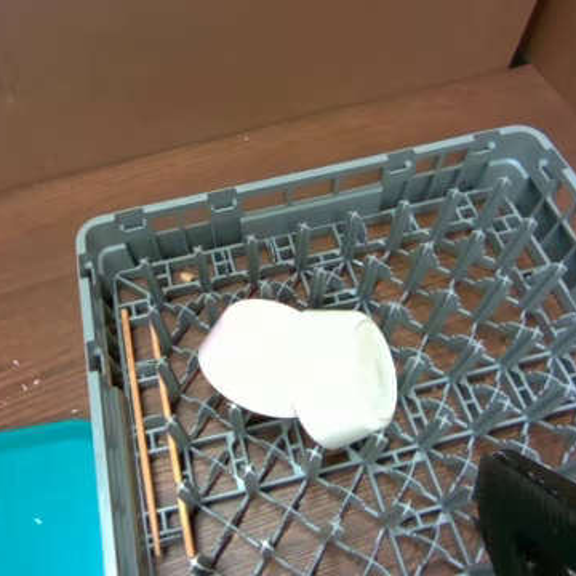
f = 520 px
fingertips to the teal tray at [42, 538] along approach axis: 25.3 centimeters.
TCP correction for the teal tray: 17.1 centimeters to the left / 32.6 centimeters down.
